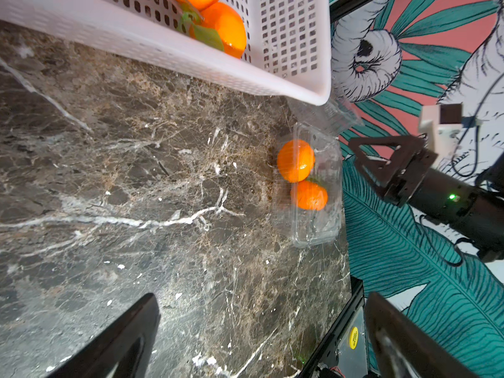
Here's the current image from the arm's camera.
Question: Does the hand's line of travel pass the orange at (295,156) at a distance of 30 mm or less?
Answer: no

Question: pointing at the white perforated basket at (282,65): required horizontal and vertical move
Answer: 34 mm right and 93 mm up

Question: What is the forward (approach-axis) distance from the jaw tips to the white perforated basket?
Answer: 281 mm

Question: With 170 mm more along my pointing direction, would I still be short of the orange at (295,156)?
Answer: yes

